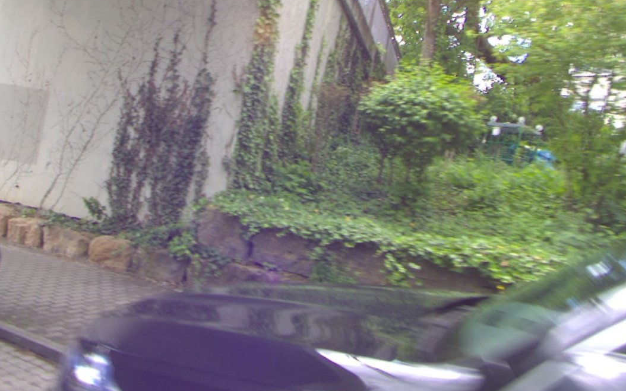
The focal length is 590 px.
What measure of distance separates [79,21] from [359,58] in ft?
19.8

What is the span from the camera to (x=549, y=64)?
6.89 meters

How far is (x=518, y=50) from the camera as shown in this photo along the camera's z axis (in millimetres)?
6538

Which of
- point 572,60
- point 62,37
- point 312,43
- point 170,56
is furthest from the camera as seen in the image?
point 312,43

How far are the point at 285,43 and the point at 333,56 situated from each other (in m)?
2.33

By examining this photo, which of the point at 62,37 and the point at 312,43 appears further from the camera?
the point at 312,43

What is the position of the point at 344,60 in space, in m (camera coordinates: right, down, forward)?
(0.59, -2.56, 11.54)

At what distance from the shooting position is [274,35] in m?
8.14

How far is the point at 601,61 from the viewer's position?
6.74 metres

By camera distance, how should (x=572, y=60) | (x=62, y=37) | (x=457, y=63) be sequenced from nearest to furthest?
(x=572, y=60) → (x=62, y=37) → (x=457, y=63)

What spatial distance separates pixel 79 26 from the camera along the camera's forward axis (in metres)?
8.38

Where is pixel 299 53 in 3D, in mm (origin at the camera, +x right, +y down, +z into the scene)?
(-232, -2157, 9200)

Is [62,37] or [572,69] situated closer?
[572,69]

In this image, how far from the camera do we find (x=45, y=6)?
864cm

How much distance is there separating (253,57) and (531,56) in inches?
130

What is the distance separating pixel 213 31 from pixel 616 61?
4781 millimetres

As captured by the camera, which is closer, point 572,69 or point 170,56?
point 572,69

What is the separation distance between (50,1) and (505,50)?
261 inches

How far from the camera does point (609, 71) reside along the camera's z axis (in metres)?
6.55

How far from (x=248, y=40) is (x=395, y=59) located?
9323 mm

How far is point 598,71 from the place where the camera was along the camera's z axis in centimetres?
665

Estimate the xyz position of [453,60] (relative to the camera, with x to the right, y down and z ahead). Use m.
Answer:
(3.34, -3.14, 14.52)

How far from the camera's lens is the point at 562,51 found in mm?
6208
